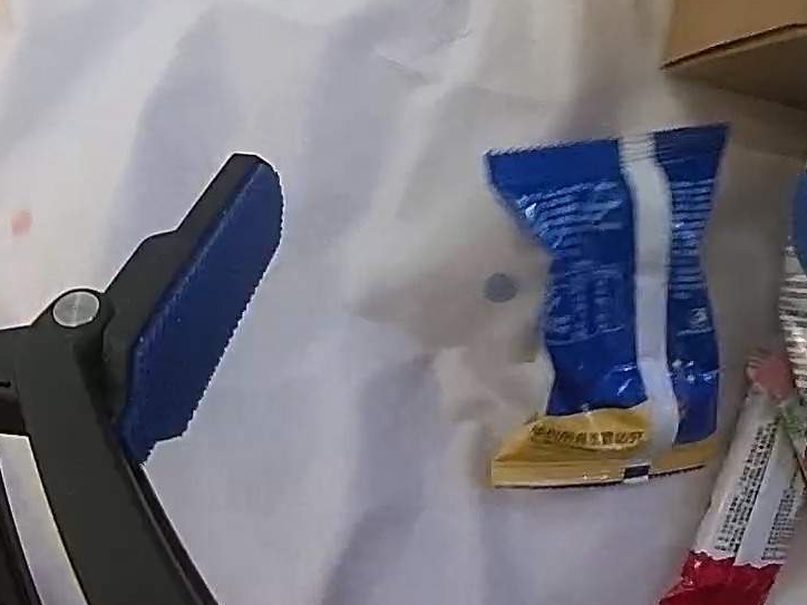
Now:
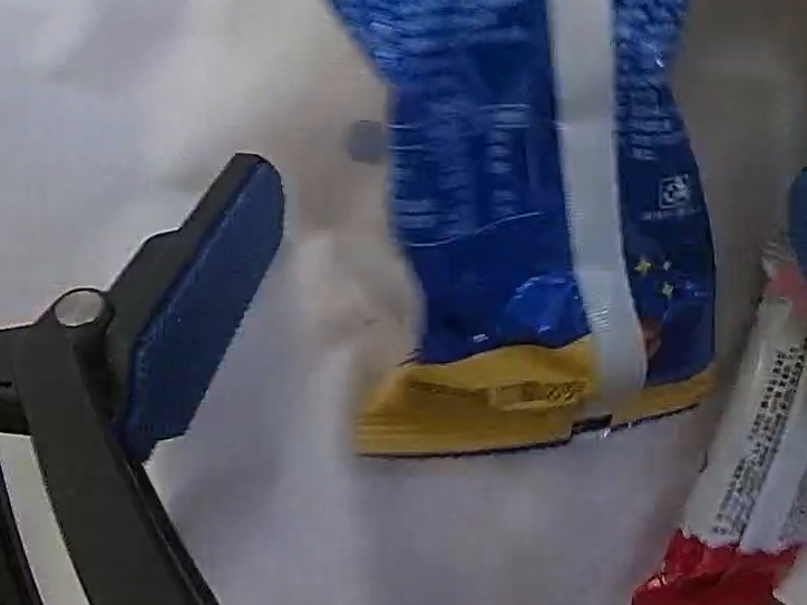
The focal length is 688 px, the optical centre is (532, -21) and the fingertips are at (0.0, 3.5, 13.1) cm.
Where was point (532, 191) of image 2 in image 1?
[617, 315]
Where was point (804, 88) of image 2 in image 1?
[777, 261]
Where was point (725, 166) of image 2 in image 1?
[727, 307]
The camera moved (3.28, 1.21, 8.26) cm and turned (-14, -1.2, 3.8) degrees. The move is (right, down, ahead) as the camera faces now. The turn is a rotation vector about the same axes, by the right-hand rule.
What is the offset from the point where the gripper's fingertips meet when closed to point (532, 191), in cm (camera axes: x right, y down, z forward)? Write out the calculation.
In image 1: (617, 315)
Lens distortion: too large to triangulate
Depth ≈ 10.7 cm
Right of the camera = (x - centre x) · depth / focal length = (532 - 532) · 10.7 / 688 = 0.0 cm
Down from the camera = (y - centre y) · depth / focal length = (191 - (-21)) · 10.7 / 688 = 3.3 cm
From the fingertips = (right, down, depth) - fingertips = (0.0, 3.3, 10.7) - (0.0, 3.5, 13.1) = (0.0, -0.2, -2.4) cm
Between the fingers? yes
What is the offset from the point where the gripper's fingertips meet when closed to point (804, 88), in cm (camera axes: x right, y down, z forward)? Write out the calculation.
In image 1: (777, 261)
Lens distortion: too large to triangulate
Depth ≈ 15.1 cm
Right of the camera ≈ 6.4 cm
Down from the camera ≈ 2.6 cm
From the fingertips = (right, down, depth) - fingertips = (6.4, 2.6, 15.1) - (0.0, 3.5, 13.1) = (6.4, -0.9, 2.0) cm
Between the fingers? no
